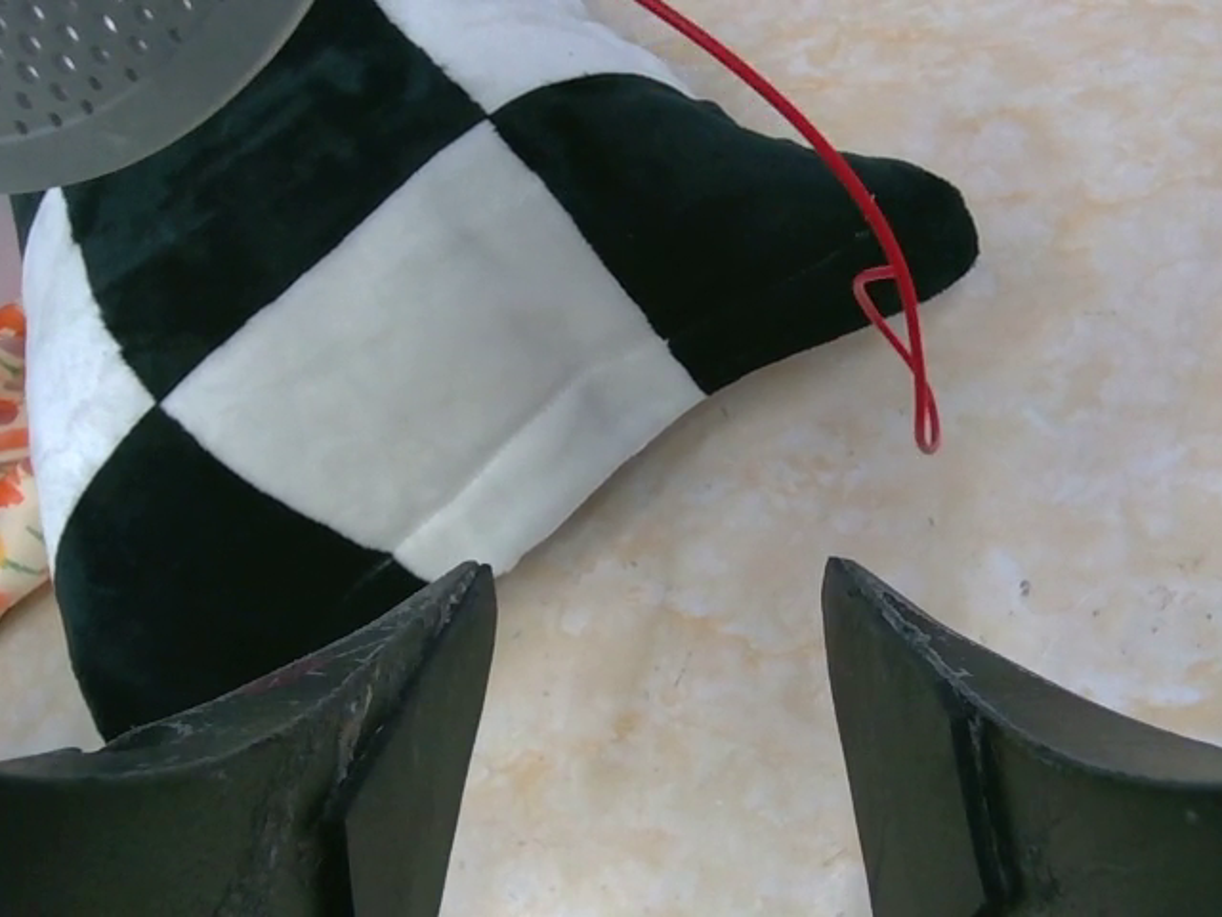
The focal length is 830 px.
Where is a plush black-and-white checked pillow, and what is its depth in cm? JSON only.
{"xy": [407, 295], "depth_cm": 29.3}
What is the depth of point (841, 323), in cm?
33.0
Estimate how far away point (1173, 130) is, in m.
0.384
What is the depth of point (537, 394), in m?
0.319
